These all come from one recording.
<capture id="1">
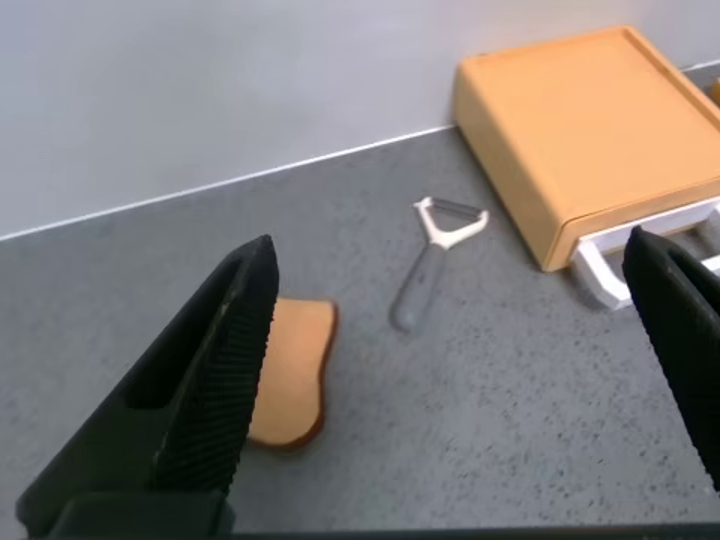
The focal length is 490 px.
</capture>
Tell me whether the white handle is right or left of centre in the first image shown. right
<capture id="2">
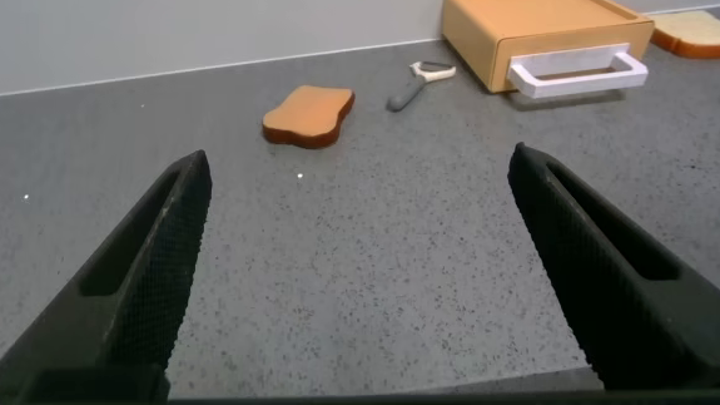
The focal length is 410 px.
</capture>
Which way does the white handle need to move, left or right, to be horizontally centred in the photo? left
